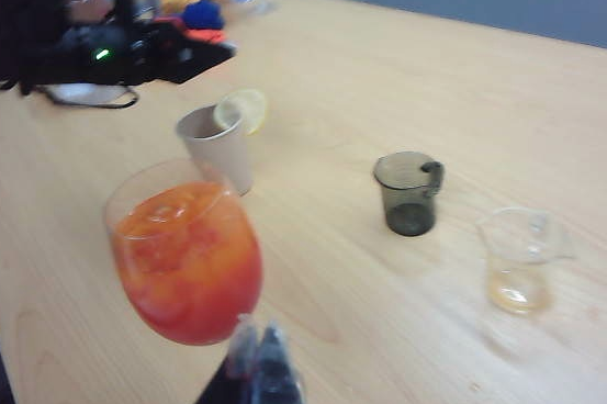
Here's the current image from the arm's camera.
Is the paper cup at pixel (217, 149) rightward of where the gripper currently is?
No.
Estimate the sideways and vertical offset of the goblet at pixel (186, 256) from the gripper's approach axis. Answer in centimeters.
left by 5.1, down by 9.1
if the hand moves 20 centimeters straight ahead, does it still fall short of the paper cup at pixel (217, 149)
Yes.
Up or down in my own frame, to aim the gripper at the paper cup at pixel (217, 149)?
down
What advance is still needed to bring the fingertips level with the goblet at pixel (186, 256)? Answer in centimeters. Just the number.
11.4
